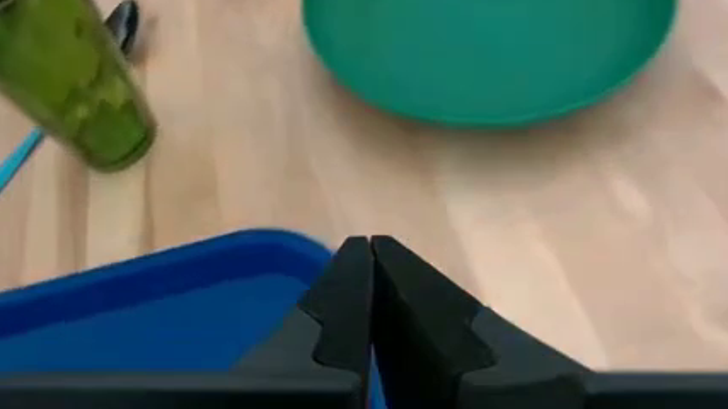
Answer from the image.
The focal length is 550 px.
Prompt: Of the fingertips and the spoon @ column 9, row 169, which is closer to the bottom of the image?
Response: the fingertips

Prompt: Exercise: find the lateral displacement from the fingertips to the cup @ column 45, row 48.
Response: left by 15.5 centimetres

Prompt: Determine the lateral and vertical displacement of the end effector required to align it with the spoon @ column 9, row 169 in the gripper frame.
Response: left by 23.9 centimetres and down by 9.3 centimetres

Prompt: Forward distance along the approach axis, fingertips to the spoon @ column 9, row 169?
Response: 28.7 centimetres

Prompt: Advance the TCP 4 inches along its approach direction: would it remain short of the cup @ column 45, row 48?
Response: yes

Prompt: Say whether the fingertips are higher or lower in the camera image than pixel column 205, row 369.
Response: higher

